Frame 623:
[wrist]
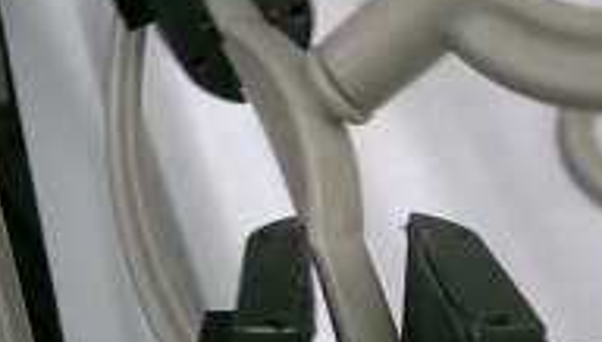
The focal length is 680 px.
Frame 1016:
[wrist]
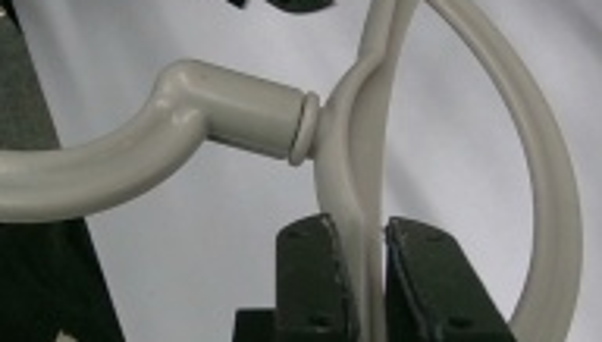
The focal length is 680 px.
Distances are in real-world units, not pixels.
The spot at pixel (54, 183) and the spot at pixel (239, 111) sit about 2.6 cm from each other.
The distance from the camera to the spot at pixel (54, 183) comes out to 8.8 cm.
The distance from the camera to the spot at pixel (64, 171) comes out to 8.9 cm.
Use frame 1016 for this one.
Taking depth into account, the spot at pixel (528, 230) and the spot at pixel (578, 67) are 6.5 cm apart.
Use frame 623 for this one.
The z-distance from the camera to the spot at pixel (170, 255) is 22.3 cm.
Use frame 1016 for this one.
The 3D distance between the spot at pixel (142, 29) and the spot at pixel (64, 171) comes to 24.0 cm.
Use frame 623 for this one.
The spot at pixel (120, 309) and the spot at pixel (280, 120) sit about 14.8 cm from each other.
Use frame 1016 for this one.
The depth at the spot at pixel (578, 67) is 24.9 cm.
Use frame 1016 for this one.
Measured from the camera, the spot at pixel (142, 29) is 31.6 cm away.
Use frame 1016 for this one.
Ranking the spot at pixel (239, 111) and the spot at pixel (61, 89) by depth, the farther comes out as the spot at pixel (61, 89).
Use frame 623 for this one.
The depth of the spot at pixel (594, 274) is 21.3 cm.
